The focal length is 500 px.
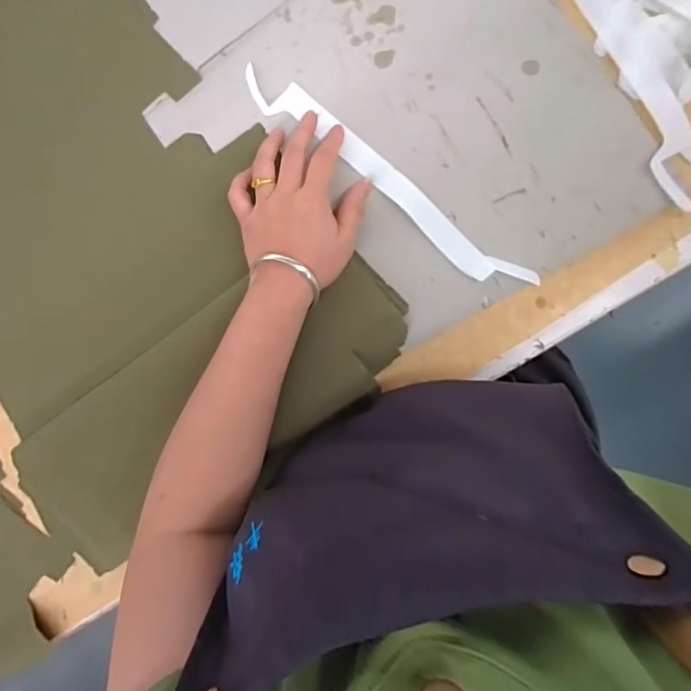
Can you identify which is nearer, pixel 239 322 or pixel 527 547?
pixel 527 547

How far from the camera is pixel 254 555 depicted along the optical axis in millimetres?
285

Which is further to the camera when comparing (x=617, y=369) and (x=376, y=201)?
(x=617, y=369)

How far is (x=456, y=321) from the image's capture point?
436mm

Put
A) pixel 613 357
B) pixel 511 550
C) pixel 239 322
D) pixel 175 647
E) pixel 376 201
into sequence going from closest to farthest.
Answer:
pixel 511 550 < pixel 175 647 < pixel 239 322 < pixel 376 201 < pixel 613 357

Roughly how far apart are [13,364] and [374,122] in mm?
412

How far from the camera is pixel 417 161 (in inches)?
16.42

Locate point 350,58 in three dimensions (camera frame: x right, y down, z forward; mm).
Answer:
(3, -250, 403)

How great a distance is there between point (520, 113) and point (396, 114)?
99 millimetres

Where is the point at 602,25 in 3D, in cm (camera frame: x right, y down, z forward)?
(20.3, -26.0, 40.1)

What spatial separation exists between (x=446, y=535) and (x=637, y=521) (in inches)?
3.06

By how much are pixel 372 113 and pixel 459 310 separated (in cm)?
18.2

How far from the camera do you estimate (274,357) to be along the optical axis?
0.377 metres

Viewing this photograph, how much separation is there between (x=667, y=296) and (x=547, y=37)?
905 millimetres

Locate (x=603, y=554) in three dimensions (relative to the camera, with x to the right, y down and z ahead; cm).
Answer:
(9.9, 8.0, 23.1)

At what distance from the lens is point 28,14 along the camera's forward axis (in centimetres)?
38.7

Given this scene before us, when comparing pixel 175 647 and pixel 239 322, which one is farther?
pixel 239 322

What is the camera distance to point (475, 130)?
413mm

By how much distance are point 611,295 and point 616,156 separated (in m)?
0.110

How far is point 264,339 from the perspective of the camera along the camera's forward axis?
0.368m

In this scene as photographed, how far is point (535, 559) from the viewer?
0.706 ft

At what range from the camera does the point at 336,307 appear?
402 mm

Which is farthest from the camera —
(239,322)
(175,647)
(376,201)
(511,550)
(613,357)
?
(613,357)
